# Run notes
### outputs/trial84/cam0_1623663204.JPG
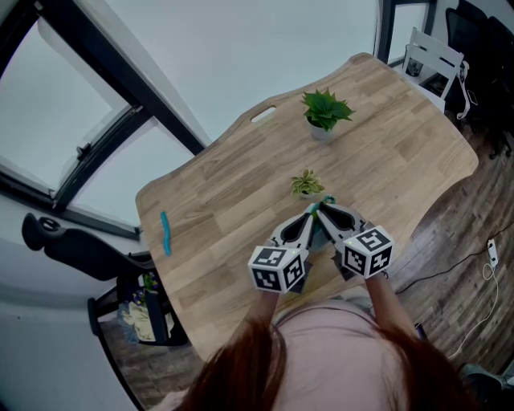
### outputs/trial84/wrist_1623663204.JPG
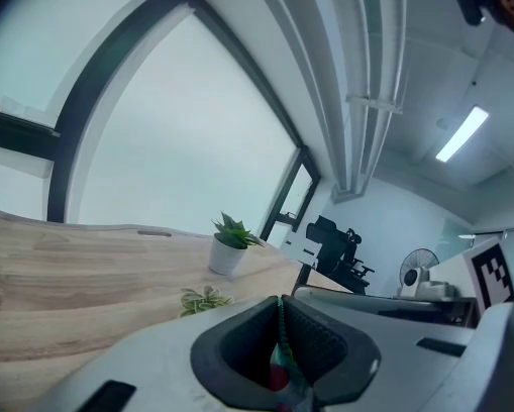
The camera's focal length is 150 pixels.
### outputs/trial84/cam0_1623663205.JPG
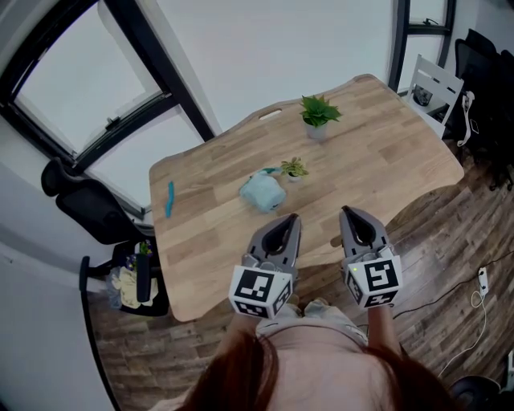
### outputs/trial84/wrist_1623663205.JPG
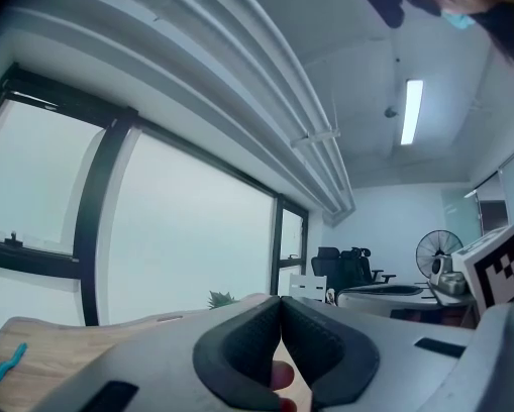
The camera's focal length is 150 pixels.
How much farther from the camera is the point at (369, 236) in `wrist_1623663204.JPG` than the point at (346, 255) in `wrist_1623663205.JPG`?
56 cm
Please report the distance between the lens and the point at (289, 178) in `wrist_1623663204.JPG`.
around 169 cm
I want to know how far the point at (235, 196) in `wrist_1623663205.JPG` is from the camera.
around 145 cm
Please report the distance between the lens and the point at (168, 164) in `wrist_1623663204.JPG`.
around 78 cm
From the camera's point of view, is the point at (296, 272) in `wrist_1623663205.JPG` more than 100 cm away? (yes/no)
yes
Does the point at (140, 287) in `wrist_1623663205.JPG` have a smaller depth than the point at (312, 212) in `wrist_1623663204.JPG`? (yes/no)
yes
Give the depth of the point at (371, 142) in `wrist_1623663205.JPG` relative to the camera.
around 247 cm
